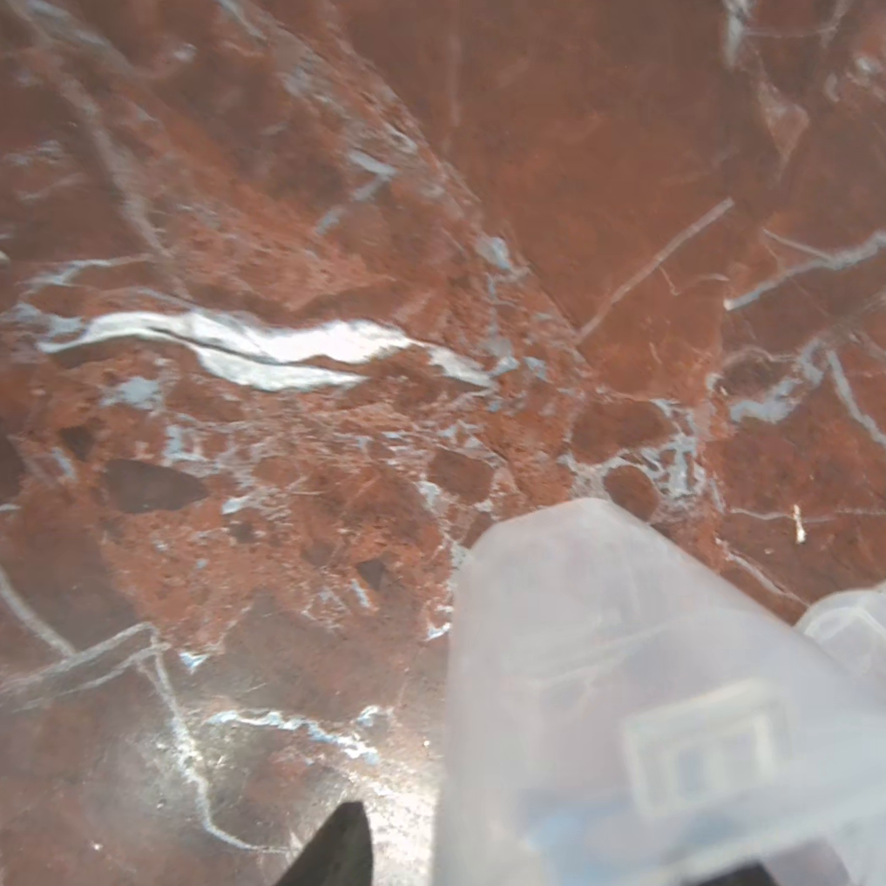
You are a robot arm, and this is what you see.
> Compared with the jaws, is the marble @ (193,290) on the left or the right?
left
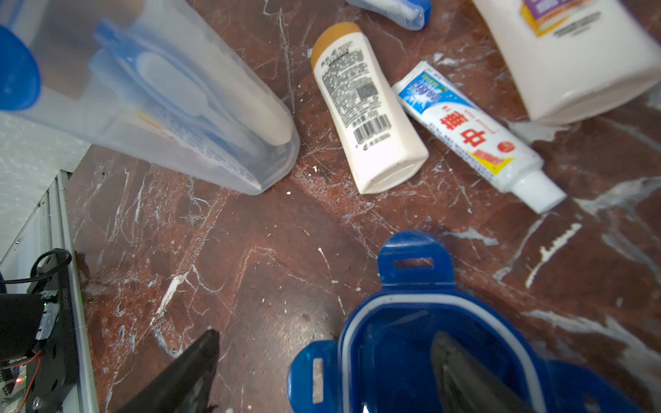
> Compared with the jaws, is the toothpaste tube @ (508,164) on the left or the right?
right
